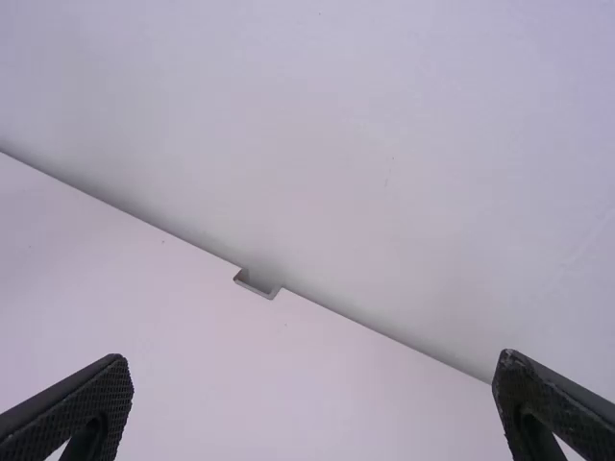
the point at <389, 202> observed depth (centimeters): 44
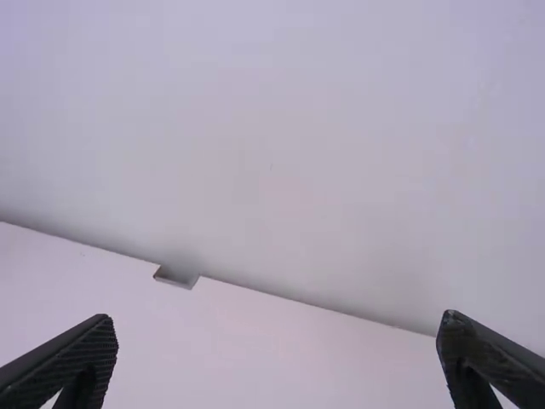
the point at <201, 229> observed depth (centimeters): 50
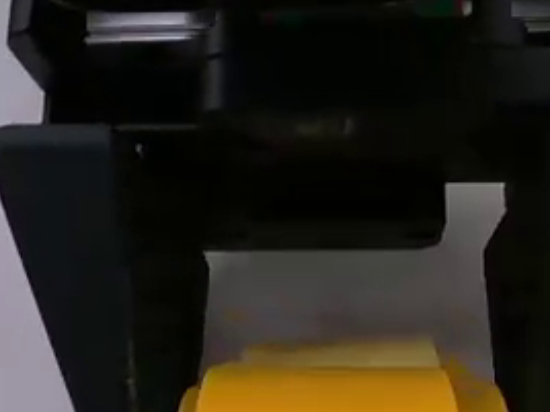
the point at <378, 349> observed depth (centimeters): 13
